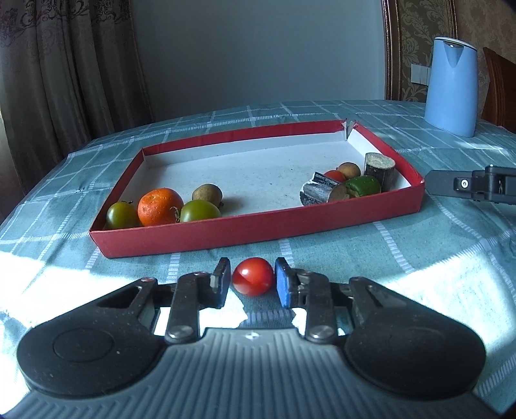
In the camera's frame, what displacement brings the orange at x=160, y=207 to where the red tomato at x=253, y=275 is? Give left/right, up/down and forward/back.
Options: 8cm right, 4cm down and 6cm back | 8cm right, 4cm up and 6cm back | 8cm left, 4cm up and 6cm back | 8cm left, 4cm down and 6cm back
8cm right, 4cm down and 6cm back
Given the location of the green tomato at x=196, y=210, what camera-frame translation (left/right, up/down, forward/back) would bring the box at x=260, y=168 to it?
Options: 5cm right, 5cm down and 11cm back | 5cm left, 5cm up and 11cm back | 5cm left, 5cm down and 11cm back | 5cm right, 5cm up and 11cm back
5cm left, 5cm down and 11cm back
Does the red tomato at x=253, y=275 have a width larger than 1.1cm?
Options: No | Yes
Yes
